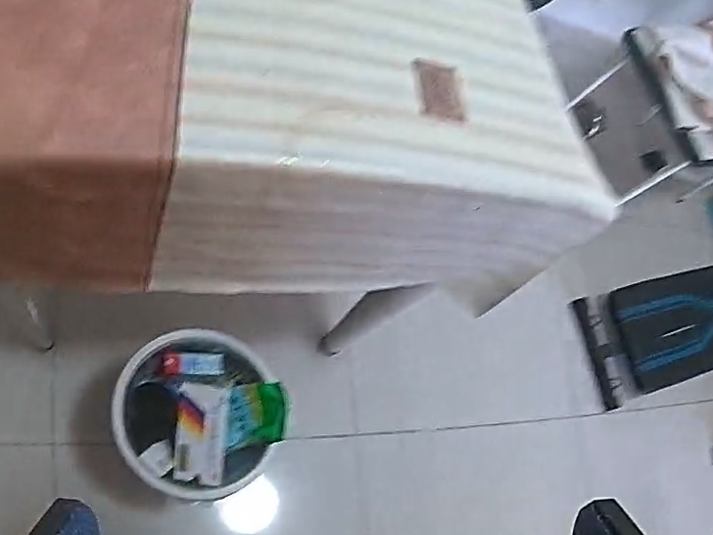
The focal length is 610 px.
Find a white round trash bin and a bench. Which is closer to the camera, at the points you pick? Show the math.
White round trash bin: pixel (131, 450), depth: about 75.6 cm
Bench: pixel (699, 322), depth: about 139.4 cm
Compare the depths: 75.6 < 139.4
Closer to the camera: white round trash bin
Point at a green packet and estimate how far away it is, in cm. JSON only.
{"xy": [267, 408], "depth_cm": 80.3}
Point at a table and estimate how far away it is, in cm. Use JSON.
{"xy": [327, 58], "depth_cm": 49.8}
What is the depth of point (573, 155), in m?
0.573
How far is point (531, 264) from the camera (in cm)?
67.8
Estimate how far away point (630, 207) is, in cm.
164.5
